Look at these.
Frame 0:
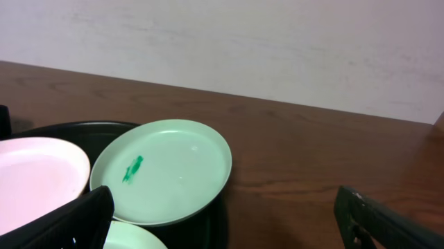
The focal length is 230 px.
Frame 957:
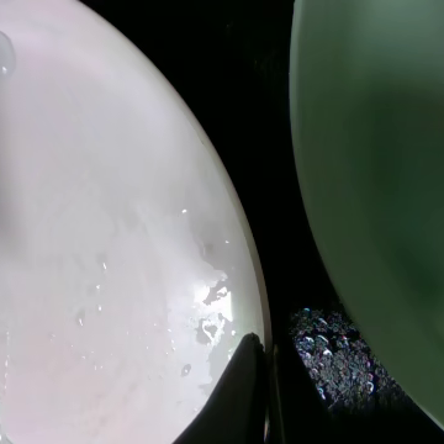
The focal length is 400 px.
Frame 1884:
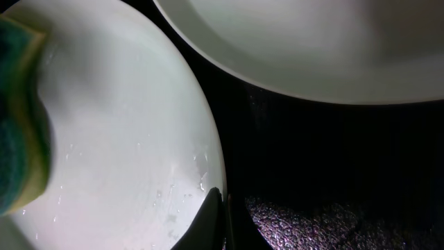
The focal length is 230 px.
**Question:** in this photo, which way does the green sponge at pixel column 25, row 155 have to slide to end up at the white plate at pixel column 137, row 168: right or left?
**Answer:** Right

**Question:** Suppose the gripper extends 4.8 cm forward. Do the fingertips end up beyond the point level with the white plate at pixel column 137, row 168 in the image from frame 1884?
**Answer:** Yes

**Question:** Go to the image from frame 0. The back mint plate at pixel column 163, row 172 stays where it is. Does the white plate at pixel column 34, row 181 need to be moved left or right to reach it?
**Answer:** Right

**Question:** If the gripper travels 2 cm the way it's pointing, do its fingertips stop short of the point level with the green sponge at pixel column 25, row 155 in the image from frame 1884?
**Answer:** Yes

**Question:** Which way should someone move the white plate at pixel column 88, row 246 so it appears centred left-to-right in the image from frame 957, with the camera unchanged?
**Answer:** Right

